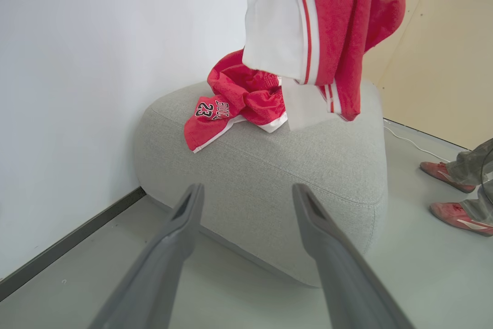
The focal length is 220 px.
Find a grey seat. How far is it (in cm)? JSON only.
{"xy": [280, 177], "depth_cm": 38.7}
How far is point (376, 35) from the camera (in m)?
0.230
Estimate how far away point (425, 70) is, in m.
1.603
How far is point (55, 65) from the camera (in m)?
0.336
